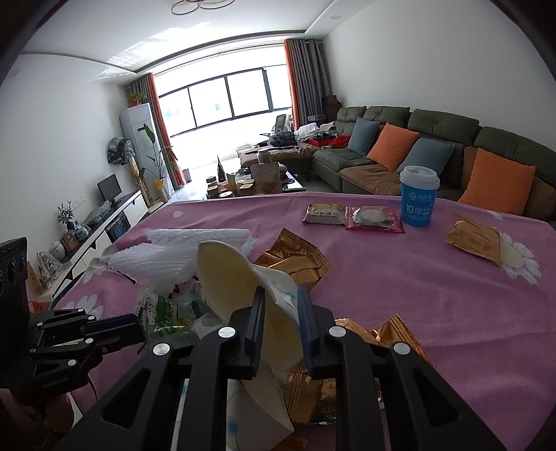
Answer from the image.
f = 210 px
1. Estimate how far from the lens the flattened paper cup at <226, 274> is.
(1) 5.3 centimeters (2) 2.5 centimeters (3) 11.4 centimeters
(3)
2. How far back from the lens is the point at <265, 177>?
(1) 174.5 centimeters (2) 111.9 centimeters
(2)
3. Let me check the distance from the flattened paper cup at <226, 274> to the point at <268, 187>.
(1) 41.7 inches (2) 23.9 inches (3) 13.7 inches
(1)
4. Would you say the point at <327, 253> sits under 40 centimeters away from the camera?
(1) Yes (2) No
(1)
